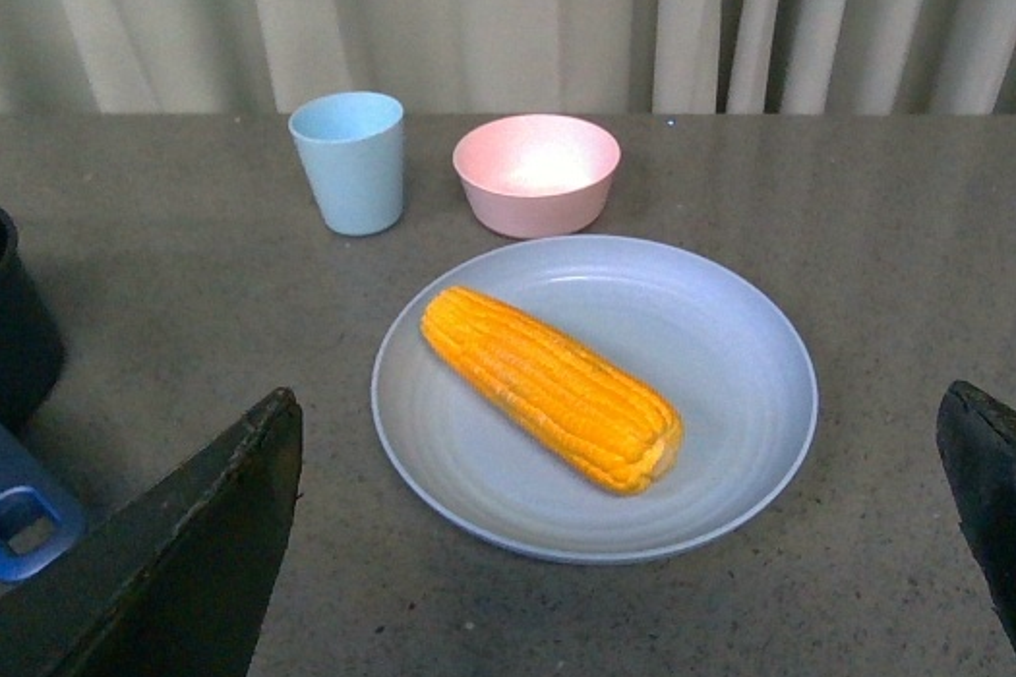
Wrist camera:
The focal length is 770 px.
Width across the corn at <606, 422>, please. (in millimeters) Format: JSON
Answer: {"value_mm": 50}
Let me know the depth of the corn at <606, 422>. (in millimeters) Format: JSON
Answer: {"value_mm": 349}
